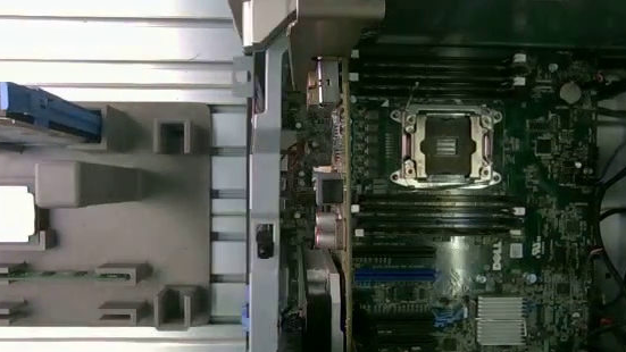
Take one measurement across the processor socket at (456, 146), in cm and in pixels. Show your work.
Physical size ~ 8.3 cm
Edges: (401, 146), (492, 146)
Size in the image = 492 - 401 = 91 px
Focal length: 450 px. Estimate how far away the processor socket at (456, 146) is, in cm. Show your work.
Depth = focal length * physical size / size in the image = 450 * 8.3 / 91 = 41.0 cm
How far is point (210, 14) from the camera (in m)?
0.413
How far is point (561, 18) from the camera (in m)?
0.331
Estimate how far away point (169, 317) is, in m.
0.392
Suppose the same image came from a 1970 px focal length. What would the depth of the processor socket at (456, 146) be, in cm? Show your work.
Depth = focal length * physical size / size in the image = 1970 * 8.3 / 91 = 179.7 cm
